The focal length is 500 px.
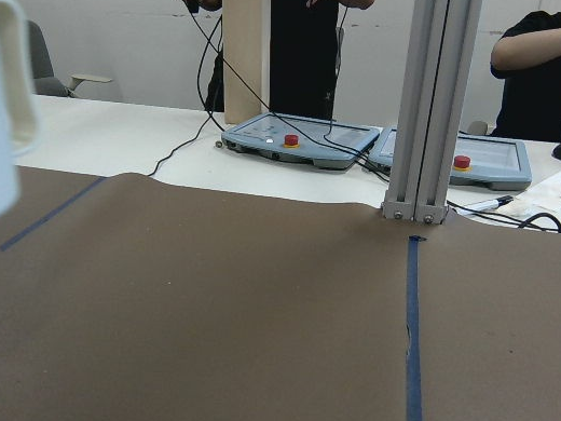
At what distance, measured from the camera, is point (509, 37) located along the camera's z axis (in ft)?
4.503

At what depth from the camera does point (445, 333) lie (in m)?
0.400

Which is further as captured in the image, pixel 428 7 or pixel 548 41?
pixel 548 41

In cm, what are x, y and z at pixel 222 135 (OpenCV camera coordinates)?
(-12.3, -16.0, 105.9)

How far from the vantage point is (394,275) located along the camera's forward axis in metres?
0.470

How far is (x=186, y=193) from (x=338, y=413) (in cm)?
36.4

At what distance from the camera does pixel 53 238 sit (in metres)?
0.518

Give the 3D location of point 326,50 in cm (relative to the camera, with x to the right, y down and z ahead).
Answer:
(13.9, -48.5, 149.6)

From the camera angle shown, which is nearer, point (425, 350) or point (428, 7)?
point (425, 350)

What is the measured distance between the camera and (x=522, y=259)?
500 millimetres

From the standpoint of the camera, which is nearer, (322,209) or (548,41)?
(322,209)

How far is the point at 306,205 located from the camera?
1.950 feet

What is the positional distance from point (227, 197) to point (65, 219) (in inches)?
7.25

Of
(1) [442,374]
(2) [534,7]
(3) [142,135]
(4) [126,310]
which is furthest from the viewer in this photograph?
(2) [534,7]

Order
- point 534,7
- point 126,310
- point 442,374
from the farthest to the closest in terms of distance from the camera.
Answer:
point 534,7 → point 126,310 → point 442,374

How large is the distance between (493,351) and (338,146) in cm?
66.2

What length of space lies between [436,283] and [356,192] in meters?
0.434

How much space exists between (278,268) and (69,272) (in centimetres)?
19.4

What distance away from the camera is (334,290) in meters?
0.448

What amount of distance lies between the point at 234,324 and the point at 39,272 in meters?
0.197

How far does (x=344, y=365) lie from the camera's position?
14.42 inches

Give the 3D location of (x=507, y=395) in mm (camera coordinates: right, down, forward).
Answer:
(156, 127, 343)

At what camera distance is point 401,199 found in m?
0.546
